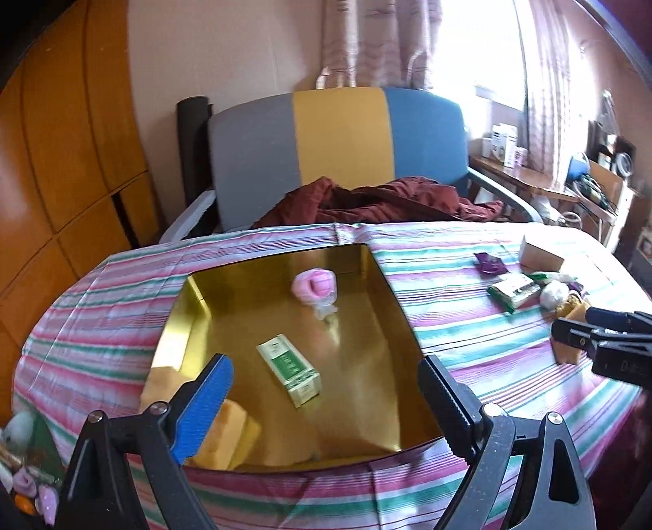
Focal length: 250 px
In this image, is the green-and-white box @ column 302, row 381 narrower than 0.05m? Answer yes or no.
yes
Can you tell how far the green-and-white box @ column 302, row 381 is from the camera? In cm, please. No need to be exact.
Approximately 22cm.
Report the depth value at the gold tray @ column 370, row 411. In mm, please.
It's roughly 221mm from the lens.
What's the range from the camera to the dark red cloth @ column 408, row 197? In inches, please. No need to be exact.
24in.
